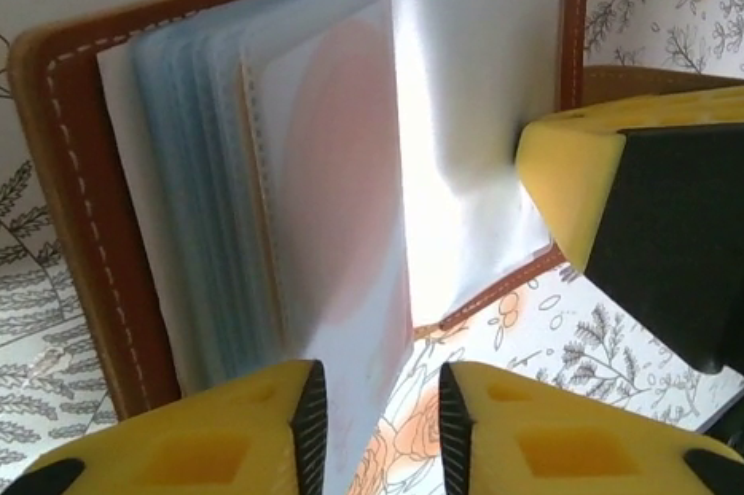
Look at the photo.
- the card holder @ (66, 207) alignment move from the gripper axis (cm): 4.5 to the left; 2.8 up
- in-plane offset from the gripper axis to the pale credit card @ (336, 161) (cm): 0.8 to the left; 2.4 up
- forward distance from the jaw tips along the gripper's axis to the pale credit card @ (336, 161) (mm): 29
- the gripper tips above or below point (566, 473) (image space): above
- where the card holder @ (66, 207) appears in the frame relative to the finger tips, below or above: above
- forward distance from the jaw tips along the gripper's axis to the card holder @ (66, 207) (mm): 6
